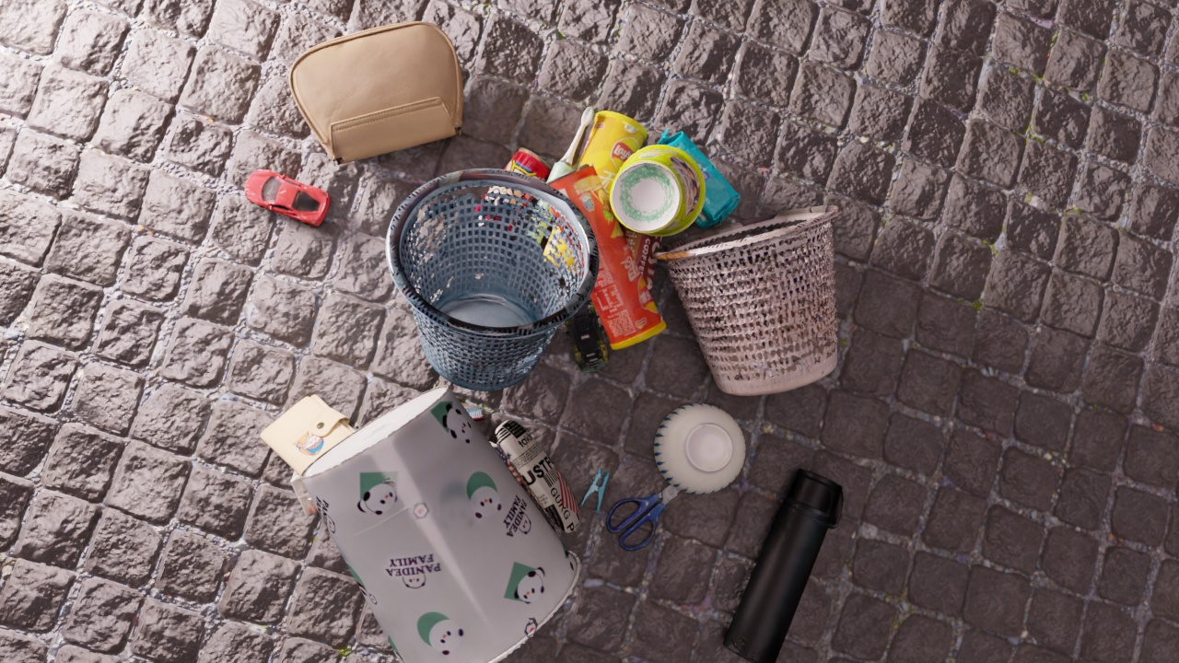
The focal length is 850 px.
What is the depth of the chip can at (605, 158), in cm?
107.6
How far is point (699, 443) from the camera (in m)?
1.028
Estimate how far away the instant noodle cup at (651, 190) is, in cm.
98.0
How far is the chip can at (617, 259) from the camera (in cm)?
100.4
